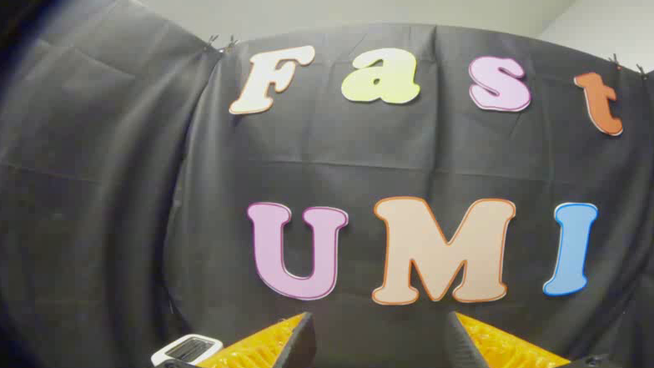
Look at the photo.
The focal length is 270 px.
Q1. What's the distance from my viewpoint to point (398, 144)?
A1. Around 69.8 centimetres.

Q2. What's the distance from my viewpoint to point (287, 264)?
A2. Around 72.8 centimetres.

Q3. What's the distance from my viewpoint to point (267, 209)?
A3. Around 76.9 centimetres.

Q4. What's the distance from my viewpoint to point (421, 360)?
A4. Around 57.4 centimetres.

